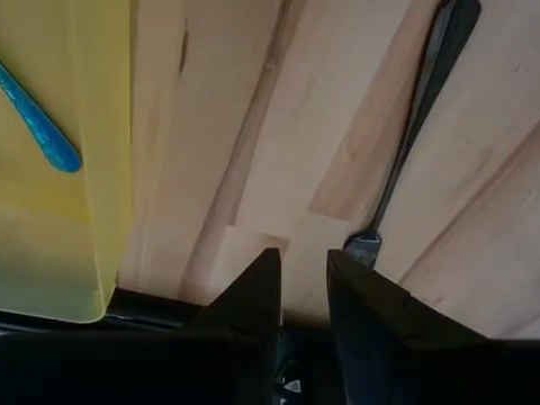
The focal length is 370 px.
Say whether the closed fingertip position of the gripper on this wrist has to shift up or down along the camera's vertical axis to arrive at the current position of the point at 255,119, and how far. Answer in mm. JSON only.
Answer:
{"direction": "up", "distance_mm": 64}

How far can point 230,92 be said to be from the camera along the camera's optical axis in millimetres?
186

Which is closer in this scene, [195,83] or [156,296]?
[195,83]

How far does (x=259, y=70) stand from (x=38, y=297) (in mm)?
185

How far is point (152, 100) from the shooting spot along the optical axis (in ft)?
0.63

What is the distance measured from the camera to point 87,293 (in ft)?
0.72

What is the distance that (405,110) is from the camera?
18.7 centimetres

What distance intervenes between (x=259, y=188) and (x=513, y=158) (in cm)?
14.8

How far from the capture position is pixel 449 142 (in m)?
0.20

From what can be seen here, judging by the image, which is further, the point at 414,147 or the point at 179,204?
the point at 179,204

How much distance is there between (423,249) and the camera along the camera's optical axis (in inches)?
9.97

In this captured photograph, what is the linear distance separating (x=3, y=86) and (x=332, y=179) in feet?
0.59

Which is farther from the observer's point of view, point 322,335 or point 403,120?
point 322,335

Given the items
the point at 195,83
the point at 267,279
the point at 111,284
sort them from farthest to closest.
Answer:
the point at 111,284 → the point at 195,83 → the point at 267,279

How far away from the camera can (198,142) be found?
0.676 feet

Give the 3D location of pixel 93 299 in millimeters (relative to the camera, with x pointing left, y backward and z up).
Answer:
(103, -214, -57)

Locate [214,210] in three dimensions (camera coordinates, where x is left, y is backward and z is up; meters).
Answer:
(0.036, -0.238, -0.005)

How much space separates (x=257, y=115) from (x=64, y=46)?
9.7 centimetres

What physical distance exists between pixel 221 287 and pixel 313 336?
0.302ft

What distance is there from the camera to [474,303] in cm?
29.1

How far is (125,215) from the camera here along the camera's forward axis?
0.23 m

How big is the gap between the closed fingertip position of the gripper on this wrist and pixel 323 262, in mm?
161

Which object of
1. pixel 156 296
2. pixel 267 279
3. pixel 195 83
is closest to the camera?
pixel 267 279

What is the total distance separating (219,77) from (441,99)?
0.369 feet

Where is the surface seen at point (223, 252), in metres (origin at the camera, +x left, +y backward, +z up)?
(0.034, -0.264, -0.036)

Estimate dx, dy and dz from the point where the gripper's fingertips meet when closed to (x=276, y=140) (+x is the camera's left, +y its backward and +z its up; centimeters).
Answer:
(0.9, -9.3, 5.5)

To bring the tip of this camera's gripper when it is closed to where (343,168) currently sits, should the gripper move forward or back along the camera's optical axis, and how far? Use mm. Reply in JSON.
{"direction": "forward", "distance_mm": 103}
